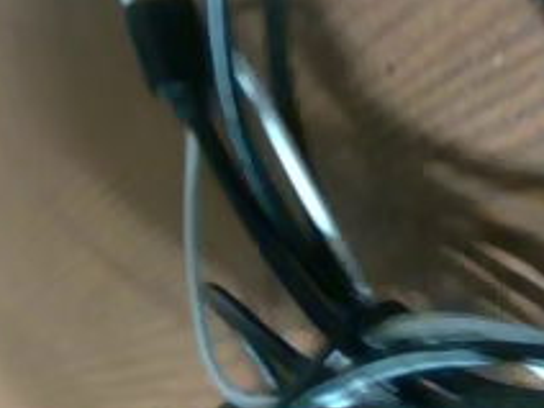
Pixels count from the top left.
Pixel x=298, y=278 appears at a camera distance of 20.0 cm.
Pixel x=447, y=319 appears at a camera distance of 16.6 cm.
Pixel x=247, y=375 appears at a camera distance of 25.3 cm.
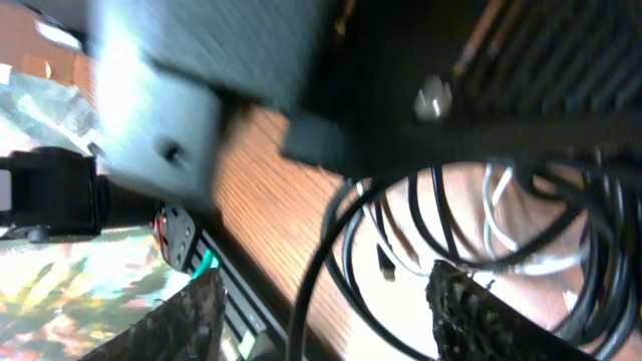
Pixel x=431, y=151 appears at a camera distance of 6.0 cm.
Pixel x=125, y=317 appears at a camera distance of 123.5 cm.
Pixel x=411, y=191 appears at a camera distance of 21.8 cm.
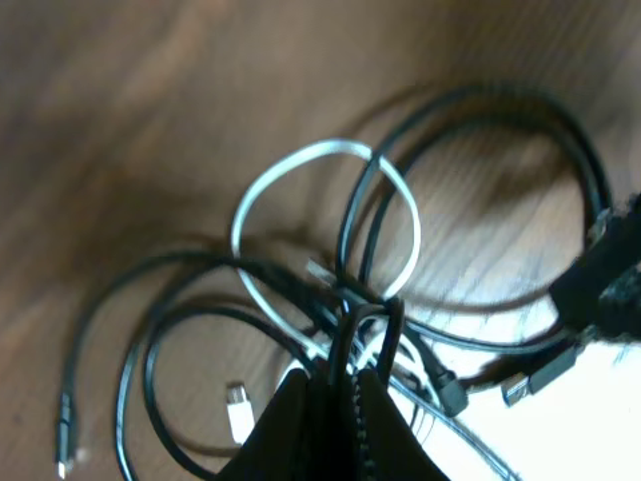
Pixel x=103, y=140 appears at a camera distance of 19.5 cm.
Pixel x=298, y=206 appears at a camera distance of 19.9 cm.
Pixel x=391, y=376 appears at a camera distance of 20.0 cm.
